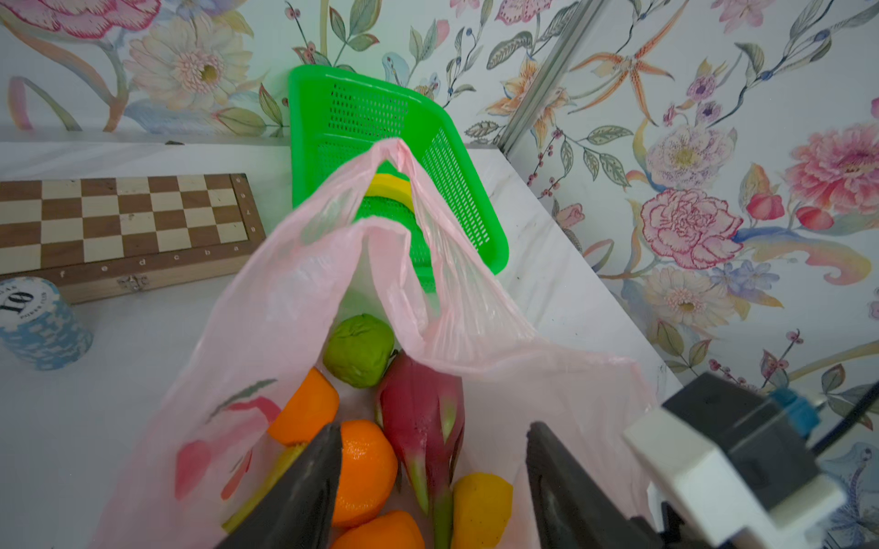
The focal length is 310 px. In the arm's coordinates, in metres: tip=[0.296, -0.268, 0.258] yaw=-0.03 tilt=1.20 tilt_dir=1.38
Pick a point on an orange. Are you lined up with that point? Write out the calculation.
Orange: at (367, 477)
Spot straight below the gripper: (334, 505)
Error right in the picture ~ 0.022 m
Error up in the picture ~ 0.018 m
Picture right, in the arm's axes = (cos(yaw), sin(yaw)) = (cos(-0.03), sin(-0.03)) = (1.000, -0.030)
Picture up, in the arm's axes = (-sin(yaw), cos(yaw)) = (0.030, 1.000)
Move = error right * picture right + error up * picture up = 0.022 * (1.000, -0.030) + 0.018 * (0.030, 1.000) = (0.023, 0.017) m
New position = tip + move = (0.296, -0.268) + (0.023, 0.017) = (0.319, -0.251) m
Distance to move = sqrt(0.023**2 + 0.017**2) = 0.029 m
Lined up (within 0.02 m)? 0.029 >= 0.02, so no
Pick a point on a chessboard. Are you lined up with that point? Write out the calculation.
Chessboard: at (117, 235)
Spot straight below the gripper: (334, 505)
Error right in the picture ~ -0.241 m
Error up in the picture ~ 0.194 m
Picture right, in the arm's axes = (cos(yaw), sin(yaw)) = (cos(-0.03), sin(-0.03)) = (1.000, -0.030)
Picture up, in the arm's axes = (-sin(yaw), cos(yaw)) = (0.030, 1.000)
Move = error right * picture right + error up * picture up = -0.241 * (1.000, -0.030) + 0.194 * (0.030, 1.000) = (-0.235, 0.201) m
New position = tip + move = (0.296, -0.268) + (-0.235, 0.201) = (0.061, -0.067) m
Distance to move = sqrt((-0.235)**2 + 0.201**2) = 0.309 m
Lined up (within 0.02 m)? 0.309 >= 0.02, so no
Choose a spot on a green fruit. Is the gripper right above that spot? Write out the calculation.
Green fruit: at (361, 340)
Spot straight below the gripper: (334, 505)
Error right in the picture ~ 0.000 m
Error up in the picture ~ 0.123 m
Picture right, in the arm's axes = (cos(yaw), sin(yaw)) = (cos(-0.03), sin(-0.03)) = (1.000, -0.030)
Picture up, in the arm's axes = (-sin(yaw), cos(yaw)) = (0.030, 1.000)
Move = error right * picture right + error up * picture up = 0.000 * (1.000, -0.030) + 0.123 * (0.030, 1.000) = (0.004, 0.123) m
New position = tip + move = (0.296, -0.268) + (0.004, 0.123) = (0.300, -0.145) m
Distance to move = sqrt(0.004**2 + 0.123**2) = 0.123 m
Lined up (within 0.02 m)? 0.123 >= 0.02, so no
